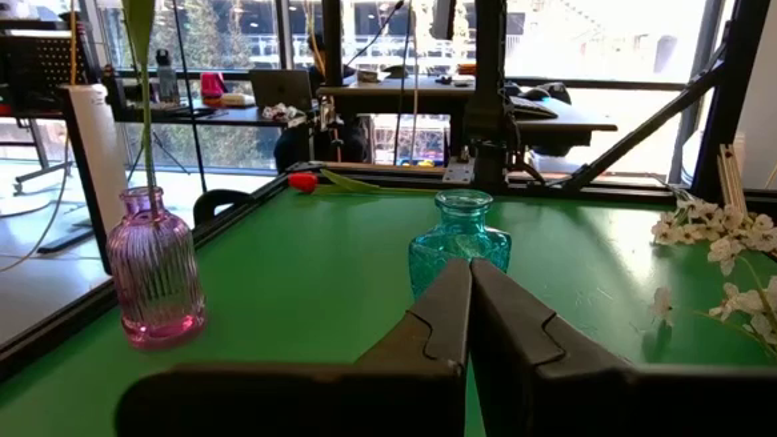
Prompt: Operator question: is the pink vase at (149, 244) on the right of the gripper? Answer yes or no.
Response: no

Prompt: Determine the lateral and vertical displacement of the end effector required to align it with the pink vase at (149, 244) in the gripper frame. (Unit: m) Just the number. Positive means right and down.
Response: -0.234, 0.093

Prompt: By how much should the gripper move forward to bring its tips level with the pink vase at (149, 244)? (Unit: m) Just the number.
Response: 0.212

